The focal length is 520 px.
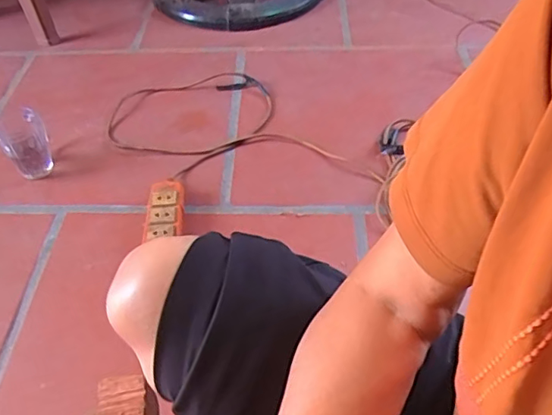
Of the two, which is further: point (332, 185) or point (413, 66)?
point (413, 66)

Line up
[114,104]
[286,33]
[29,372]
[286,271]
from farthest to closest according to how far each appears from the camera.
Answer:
[286,33], [114,104], [29,372], [286,271]

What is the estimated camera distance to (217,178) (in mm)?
960

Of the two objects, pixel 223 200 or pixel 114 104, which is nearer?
pixel 223 200

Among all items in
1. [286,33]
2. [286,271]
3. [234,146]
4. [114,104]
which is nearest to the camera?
[286,271]

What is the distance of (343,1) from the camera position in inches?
54.19

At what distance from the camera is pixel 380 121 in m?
1.04

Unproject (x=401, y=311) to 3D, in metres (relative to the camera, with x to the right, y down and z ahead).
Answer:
(0.082, 0.068, 0.346)

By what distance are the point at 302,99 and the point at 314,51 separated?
0.618ft

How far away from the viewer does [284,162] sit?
97.1 centimetres

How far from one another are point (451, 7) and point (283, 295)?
3.989 ft

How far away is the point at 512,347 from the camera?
0.840 ft

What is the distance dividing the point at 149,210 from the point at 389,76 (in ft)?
2.07

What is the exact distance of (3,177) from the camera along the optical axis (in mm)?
967

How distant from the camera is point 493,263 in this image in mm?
268

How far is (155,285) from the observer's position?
376 mm

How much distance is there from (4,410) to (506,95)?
0.71 m

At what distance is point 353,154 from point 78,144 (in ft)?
1.81

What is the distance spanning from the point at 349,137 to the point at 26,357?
0.68 meters

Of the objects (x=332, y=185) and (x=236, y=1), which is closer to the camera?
(x=332, y=185)

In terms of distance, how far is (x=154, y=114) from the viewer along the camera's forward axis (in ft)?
3.56

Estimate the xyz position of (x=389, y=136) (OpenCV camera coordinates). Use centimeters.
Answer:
(21.9, -13.7, 101.4)

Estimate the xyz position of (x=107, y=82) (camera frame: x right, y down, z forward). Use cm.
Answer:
(-38.4, -28.5, 116.1)
